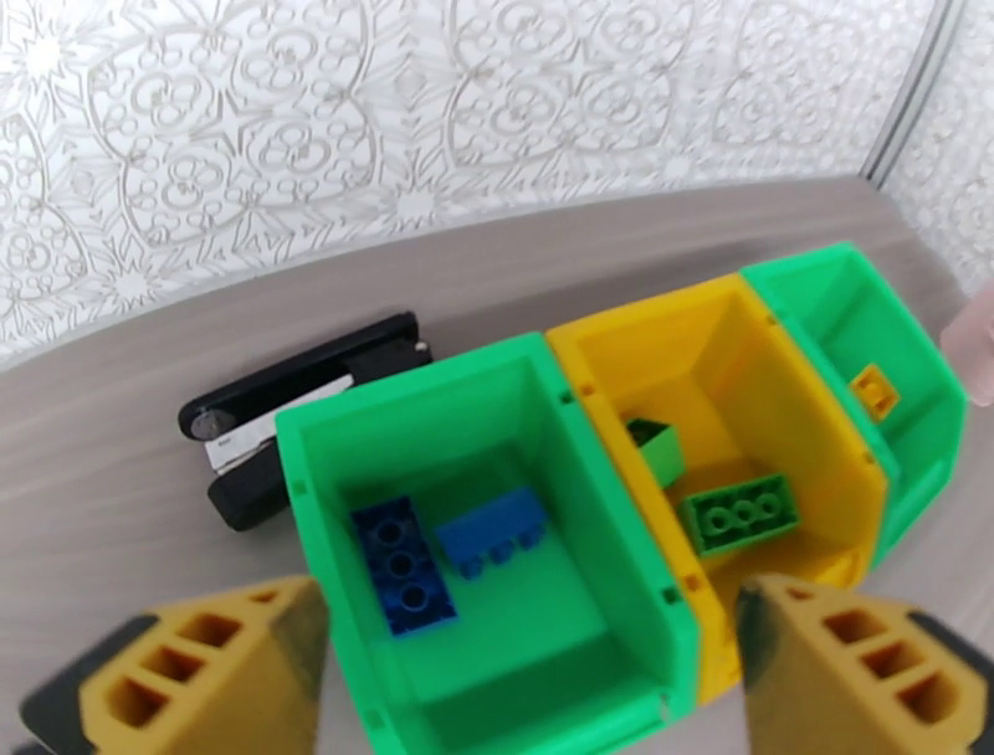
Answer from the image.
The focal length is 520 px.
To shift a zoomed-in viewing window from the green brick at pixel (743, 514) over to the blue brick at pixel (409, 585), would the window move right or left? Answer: Left
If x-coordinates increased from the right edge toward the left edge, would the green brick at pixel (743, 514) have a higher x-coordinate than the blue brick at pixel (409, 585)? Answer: No
